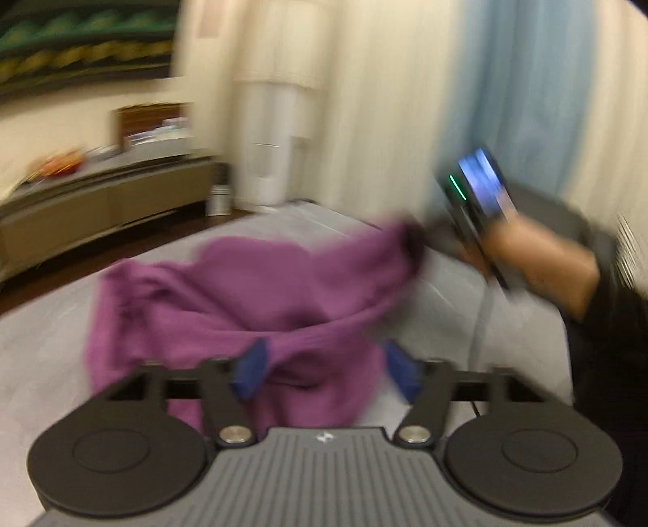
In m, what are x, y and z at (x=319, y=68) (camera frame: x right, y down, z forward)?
(-0.047, -1.232, 1.501)

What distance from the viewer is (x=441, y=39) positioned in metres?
1.149

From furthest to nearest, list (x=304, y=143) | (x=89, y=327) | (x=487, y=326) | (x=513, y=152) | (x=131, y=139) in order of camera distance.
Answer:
(x=304, y=143), (x=513, y=152), (x=131, y=139), (x=487, y=326), (x=89, y=327)

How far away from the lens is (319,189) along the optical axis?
6.357 feet

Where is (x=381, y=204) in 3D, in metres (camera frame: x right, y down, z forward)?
(0.325, -0.433, 1.778)

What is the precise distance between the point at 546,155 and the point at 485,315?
135.9 centimetres

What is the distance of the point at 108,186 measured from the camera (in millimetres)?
974

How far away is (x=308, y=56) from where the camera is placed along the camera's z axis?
4.596ft

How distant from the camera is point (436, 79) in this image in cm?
128.3

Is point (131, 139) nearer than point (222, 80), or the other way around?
point (131, 139)

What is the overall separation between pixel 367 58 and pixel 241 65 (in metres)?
0.806

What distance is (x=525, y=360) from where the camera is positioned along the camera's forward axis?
31.9 cm

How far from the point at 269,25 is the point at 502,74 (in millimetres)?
1264

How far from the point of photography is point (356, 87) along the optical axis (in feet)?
4.973

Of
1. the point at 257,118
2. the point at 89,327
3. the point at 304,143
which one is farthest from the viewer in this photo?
the point at 304,143

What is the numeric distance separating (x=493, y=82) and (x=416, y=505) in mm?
1710

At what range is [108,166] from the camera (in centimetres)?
97.0

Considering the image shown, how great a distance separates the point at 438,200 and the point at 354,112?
0.703m

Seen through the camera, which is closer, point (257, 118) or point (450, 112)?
point (450, 112)

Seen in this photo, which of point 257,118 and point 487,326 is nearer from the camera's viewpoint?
point 487,326

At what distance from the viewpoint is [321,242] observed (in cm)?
51.5

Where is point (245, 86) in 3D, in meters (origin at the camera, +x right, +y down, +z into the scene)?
(-0.473, -1.093, 1.465)

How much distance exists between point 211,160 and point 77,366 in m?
1.369
